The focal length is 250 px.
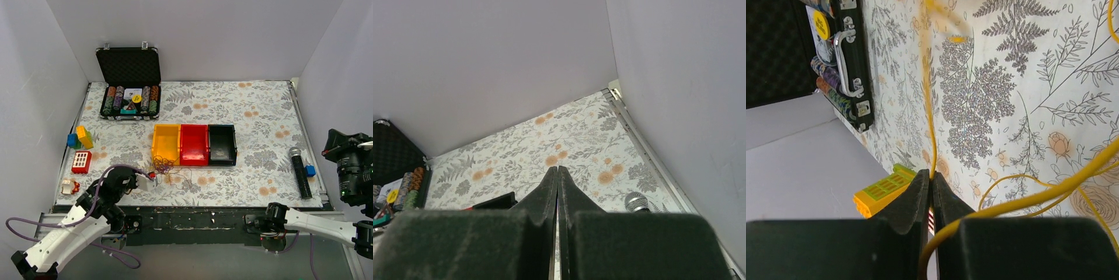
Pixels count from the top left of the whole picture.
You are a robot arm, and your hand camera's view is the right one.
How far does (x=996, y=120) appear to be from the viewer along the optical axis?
0.25m

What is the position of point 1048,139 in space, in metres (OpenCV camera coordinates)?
(0.097, 0.000, 0.208)

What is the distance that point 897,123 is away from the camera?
426 mm

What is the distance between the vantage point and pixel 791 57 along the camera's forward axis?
0.55 metres

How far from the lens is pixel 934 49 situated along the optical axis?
0.28m

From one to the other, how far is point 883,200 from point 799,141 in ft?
1.38

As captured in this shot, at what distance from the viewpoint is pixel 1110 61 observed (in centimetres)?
15.3

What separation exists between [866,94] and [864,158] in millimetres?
258

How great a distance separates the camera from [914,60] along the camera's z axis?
319mm

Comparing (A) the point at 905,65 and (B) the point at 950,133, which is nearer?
(B) the point at 950,133

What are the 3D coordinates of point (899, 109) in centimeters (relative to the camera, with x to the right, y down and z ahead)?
(-5.3, -4.8, 40.3)

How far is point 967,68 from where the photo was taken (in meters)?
0.25

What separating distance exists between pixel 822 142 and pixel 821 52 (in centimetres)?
26.5

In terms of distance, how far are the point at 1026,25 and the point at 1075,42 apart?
39 millimetres

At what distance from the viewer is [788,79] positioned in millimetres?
569

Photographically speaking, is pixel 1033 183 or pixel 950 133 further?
pixel 950 133

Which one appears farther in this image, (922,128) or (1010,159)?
(922,128)
